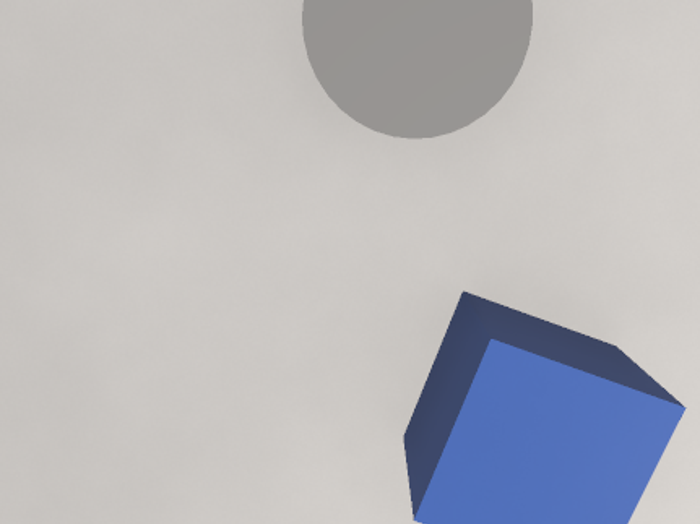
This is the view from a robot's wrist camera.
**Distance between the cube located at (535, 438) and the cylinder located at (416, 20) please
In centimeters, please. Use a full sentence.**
The direct distance between the cube located at (535, 438) and the cylinder located at (416, 20) works out to 9.1 cm.

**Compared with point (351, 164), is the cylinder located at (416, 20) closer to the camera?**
yes

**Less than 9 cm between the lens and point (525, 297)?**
no

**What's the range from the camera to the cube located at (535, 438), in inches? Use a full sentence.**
The camera is separated from the cube located at (535, 438) by 6.0 in.

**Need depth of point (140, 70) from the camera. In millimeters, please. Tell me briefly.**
Looking through the camera, point (140, 70) is about 181 mm away.

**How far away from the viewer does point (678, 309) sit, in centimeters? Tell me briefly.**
Point (678, 309) is at a depth of 19.0 cm.

